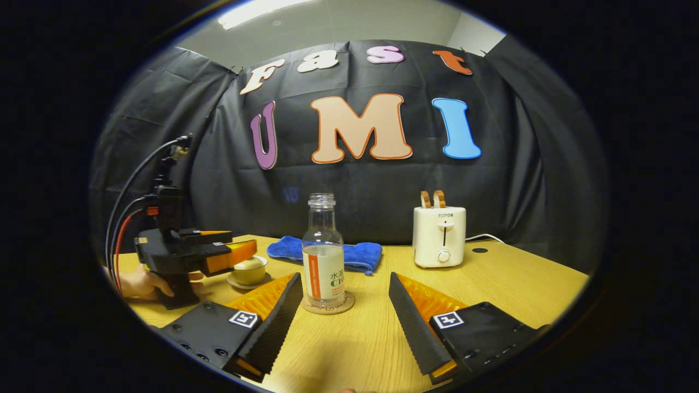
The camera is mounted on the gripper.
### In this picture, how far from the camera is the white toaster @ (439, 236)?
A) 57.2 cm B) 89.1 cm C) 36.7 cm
C)

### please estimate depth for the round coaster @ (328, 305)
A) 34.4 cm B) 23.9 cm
B)

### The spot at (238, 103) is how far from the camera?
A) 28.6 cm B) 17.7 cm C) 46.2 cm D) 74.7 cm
D)

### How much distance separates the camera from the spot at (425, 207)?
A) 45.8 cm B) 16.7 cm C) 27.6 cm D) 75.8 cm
A)

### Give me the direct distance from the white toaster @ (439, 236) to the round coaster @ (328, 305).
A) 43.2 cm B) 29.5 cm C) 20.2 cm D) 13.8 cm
B)

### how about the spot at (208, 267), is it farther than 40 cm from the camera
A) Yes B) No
B)

